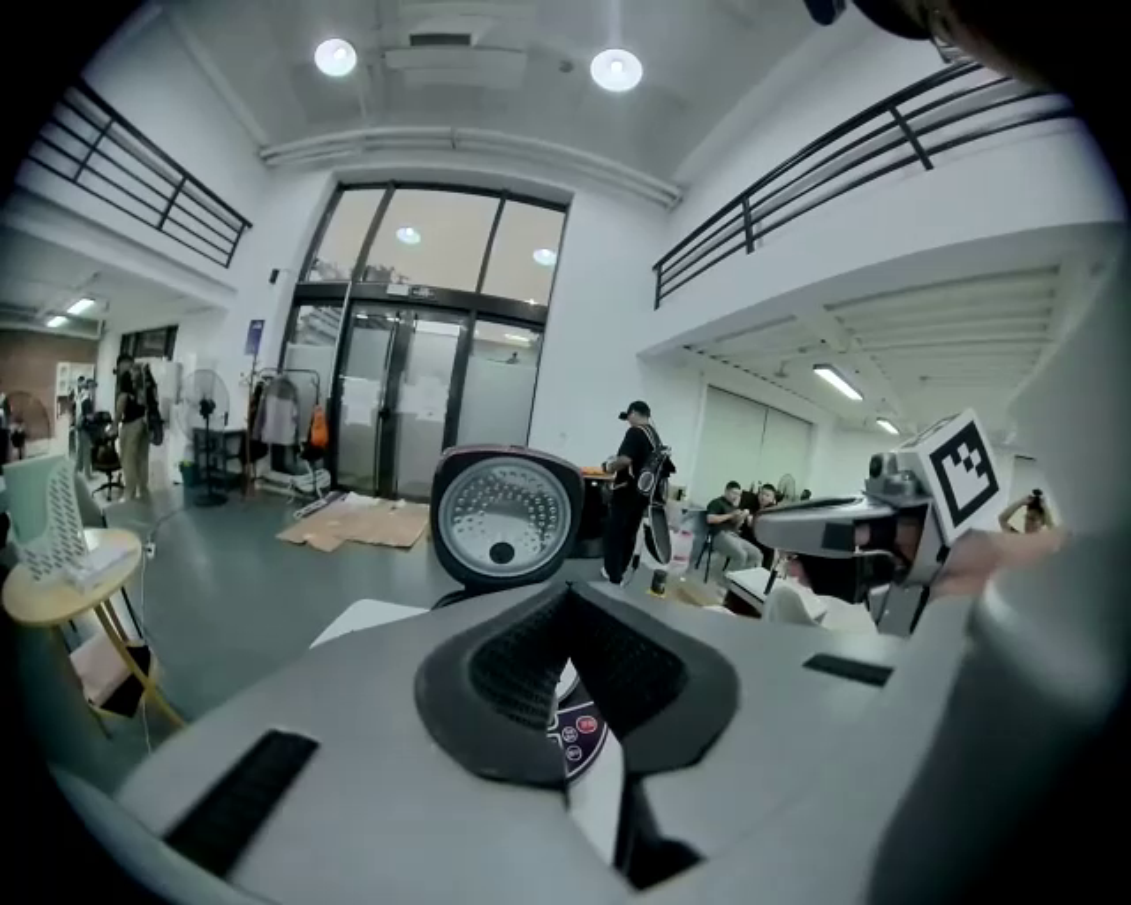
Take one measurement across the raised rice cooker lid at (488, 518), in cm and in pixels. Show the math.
True size: about 26.6 cm
Endpoints: (430, 518), (582, 518)
Size in the image = 582 - 430 = 152 px
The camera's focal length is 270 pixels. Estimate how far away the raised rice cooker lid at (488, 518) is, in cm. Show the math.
Depth = focal length * true size / size in the image = 270 * 26.6 / 152 = 47.2 cm
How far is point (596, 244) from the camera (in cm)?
297.1
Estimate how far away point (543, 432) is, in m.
3.171
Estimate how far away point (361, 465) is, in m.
2.860
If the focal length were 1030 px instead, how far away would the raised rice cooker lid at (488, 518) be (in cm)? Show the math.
Depth = focal length * true size / size in the image = 1030 * 26.6 / 152 = 180.2 cm
